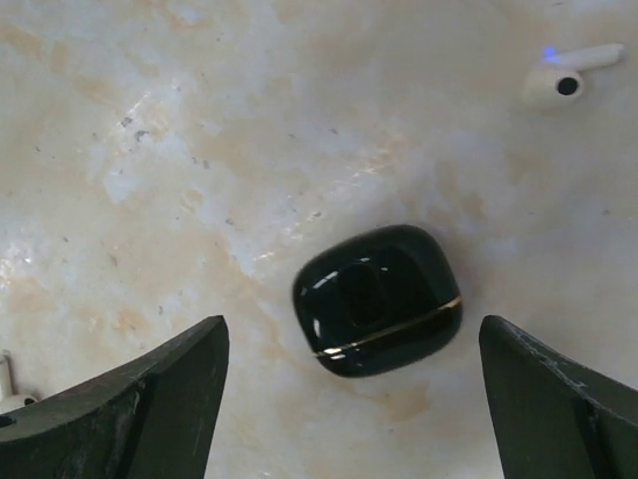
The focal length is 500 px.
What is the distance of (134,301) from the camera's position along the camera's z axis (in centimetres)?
20.6

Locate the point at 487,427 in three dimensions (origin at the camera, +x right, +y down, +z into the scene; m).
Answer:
(0.061, 0.068, 0.173)

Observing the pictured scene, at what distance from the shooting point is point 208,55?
18.2 centimetres

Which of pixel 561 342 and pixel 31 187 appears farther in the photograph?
pixel 31 187

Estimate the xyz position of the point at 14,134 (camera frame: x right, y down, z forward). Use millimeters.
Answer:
(-118, -41, 209)

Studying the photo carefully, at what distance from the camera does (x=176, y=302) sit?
200 millimetres

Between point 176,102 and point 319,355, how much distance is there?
0.340ft

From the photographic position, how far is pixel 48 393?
8.83 inches

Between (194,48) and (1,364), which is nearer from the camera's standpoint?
(194,48)

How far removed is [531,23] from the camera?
0.152m

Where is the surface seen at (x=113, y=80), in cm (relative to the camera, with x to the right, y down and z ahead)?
(-7.5, -5.8, 19.4)

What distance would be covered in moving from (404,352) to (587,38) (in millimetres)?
113

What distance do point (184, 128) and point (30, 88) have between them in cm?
6.5

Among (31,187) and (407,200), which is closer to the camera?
(407,200)

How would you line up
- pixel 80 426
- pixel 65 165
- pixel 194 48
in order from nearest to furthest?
pixel 80 426
pixel 194 48
pixel 65 165

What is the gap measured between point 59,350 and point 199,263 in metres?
0.077

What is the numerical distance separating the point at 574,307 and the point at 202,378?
119 mm

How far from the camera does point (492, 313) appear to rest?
6.58 inches

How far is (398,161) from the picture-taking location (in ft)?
0.554

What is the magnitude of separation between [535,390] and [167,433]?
0.075 m

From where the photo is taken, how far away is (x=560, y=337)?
0.162 metres

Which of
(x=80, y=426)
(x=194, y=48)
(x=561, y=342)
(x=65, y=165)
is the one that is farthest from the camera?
(x=65, y=165)

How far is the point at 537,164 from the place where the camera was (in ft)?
0.514
